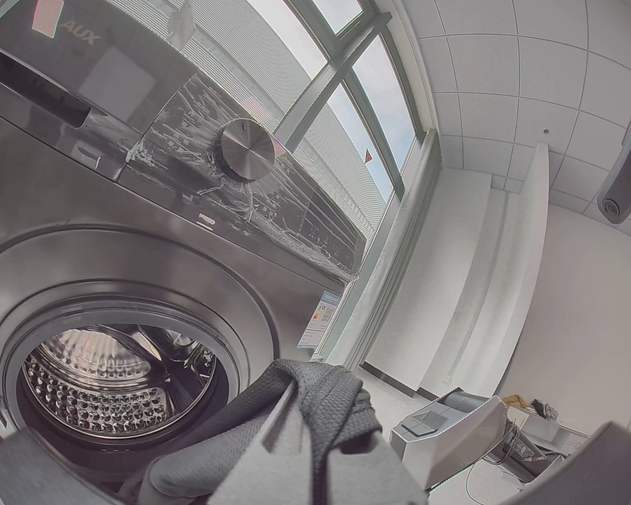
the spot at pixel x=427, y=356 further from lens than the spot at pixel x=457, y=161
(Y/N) N
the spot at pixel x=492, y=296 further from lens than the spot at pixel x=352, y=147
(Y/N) Y
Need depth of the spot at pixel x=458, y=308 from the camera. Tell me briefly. Estimated at 2.02 m.
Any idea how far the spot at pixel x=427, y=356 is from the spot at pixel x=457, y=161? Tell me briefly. Around 2.40 m.
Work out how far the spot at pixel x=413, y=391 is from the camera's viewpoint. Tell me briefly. 1.84 m from the camera.
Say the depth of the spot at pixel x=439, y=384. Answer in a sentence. The depth is 1.87 m.
